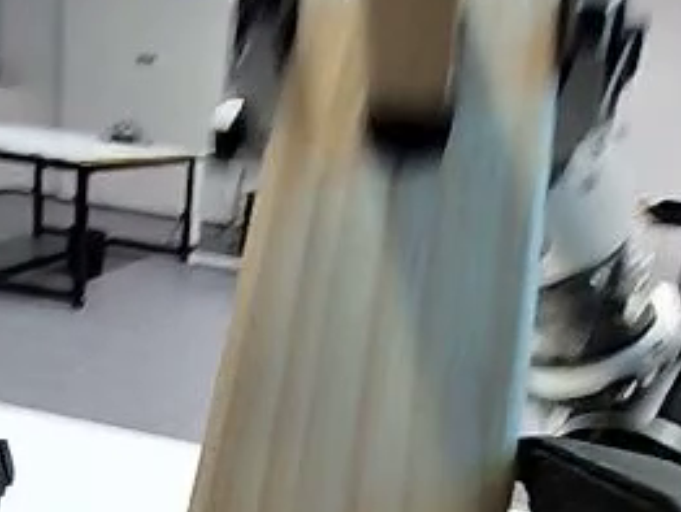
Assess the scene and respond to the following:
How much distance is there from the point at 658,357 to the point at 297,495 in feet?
0.954

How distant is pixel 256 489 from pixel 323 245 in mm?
32

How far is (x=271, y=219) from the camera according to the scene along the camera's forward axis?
0.101 metres

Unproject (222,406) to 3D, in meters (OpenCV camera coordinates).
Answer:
(-0.014, 0.018, 0.091)

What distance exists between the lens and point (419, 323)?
96 mm

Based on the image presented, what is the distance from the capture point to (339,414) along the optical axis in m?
0.089

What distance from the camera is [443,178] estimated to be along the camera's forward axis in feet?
0.344

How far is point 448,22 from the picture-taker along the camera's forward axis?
0.334 ft

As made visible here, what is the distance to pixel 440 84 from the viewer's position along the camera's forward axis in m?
0.105

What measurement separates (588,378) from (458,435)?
265mm

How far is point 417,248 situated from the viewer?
100mm

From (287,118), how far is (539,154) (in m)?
0.034

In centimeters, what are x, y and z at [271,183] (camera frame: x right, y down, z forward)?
(-0.9, -0.9, 10.4)

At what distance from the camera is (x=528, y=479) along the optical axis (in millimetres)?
99

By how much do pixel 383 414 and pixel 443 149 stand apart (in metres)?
0.036

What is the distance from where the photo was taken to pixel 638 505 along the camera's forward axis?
74 mm

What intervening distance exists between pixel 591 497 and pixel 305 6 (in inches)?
2.90

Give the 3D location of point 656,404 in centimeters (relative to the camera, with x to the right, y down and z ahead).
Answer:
(12.8, 6.2, 33.6)
